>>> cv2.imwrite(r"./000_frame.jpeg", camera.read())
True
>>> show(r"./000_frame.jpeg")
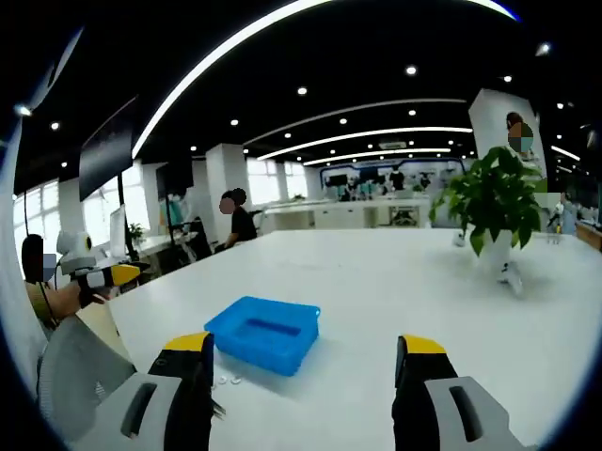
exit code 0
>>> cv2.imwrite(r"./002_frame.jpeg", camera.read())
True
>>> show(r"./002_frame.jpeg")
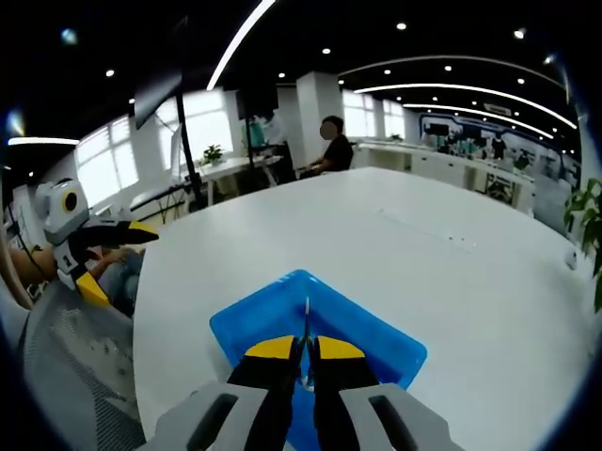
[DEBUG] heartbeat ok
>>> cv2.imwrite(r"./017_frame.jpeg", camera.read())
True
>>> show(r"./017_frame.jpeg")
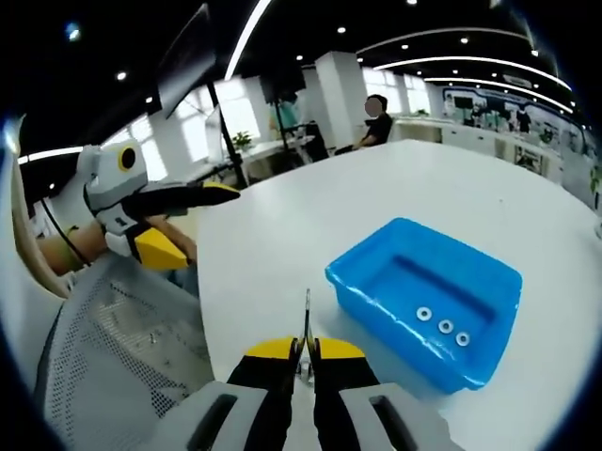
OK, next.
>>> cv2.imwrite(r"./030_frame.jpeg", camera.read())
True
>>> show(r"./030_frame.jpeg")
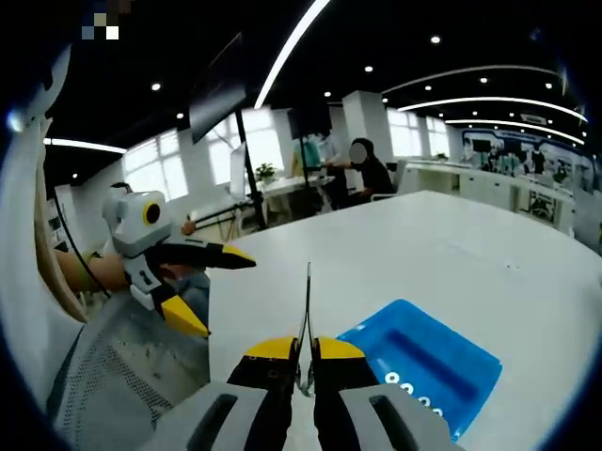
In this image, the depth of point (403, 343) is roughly 21 cm.
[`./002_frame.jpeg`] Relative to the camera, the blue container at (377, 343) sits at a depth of 16 cm.
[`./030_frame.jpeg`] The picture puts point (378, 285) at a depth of 35 cm.
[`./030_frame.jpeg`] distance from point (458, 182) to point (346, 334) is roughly 435 cm
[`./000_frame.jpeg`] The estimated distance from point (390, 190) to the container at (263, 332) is 541 cm.
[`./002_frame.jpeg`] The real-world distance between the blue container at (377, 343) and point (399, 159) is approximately 388 cm.
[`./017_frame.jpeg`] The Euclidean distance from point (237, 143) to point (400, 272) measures 317 cm.
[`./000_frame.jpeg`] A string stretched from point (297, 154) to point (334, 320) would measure 582 cm.
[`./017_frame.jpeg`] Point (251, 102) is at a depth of 339 cm.
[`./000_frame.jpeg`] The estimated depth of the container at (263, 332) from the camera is 34 cm.
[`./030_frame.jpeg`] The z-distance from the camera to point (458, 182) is 299 cm.
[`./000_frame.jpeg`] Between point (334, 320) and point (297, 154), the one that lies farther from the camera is point (297, 154).
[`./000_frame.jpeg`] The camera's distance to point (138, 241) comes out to 229 cm.
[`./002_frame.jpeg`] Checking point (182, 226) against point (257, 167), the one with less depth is point (182, 226).
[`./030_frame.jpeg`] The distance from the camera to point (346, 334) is 20 cm.
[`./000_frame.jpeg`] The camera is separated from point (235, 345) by 26 cm.
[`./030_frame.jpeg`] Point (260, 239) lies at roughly 68 cm from the camera.
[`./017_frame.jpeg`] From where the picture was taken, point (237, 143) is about 272 cm away.
